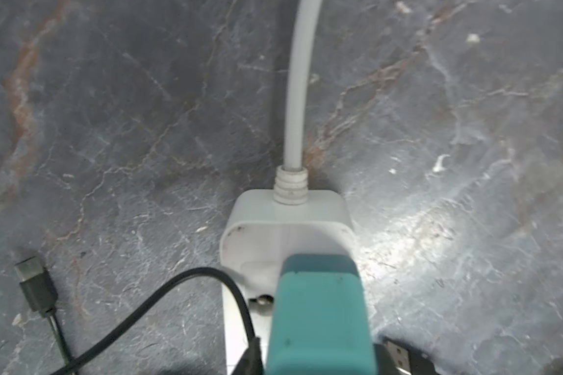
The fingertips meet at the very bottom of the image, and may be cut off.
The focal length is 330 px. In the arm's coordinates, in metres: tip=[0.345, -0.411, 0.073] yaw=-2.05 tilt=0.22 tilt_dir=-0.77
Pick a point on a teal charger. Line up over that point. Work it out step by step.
Teal charger: at (320, 352)
Spot straight below the gripper: (302, 270)
Offset right in the picture ≈ 0.001 m
Offset up in the picture ≈ 0.021 m, ignoring height (the point only appears below the landing spot because of the viewpoint)
Picture right, in the arm's axes = (cos(yaw), sin(yaw)) = (cos(-2.05), sin(-2.05)) = (-0.461, -0.887)
Picture up, in the arm's axes = (-sin(yaw), cos(yaw)) = (0.887, -0.461)
Move = offset right × picture right + offset up × picture up = 0.001 × (-0.461, -0.887) + 0.021 × (0.887, -0.461) = (0.018, -0.011) m
Goal = tip + move = (0.345, -0.411) + (0.018, -0.011) = (0.363, -0.422) m
Length of the move = √(0.018² + (-0.011)²) = 0.021 m
Lined up to begin with (within 0.02 m)? 0.021 ≥ 0.02, so no
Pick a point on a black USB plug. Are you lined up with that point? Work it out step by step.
Black USB plug: at (36, 283)
Spot straight below the gripper: (302, 270)
Offset right in the picture ≈ -0.118 m
Offset up in the picture ≈ -0.001 m
Picture right, in the arm's axes = (cos(yaw), sin(yaw)) = (cos(-2.05), sin(-2.05)) = (-0.461, -0.887)
Picture up, in the arm's axes = (-sin(yaw), cos(yaw)) = (0.887, -0.461)
Move = offset right × picture right + offset up × picture up = -0.118 × (-0.461, -0.887) + (-0.001) × (0.887, -0.461) = (0.054, 0.105) m
Goal = tip + move = (0.345, -0.411) + (0.054, 0.105) = (0.399, -0.306) m
Length of the move = √(0.054² + 0.105²) = 0.118 m
Lined up (within 0.02 m)? 0.118 ≥ 0.02, so no
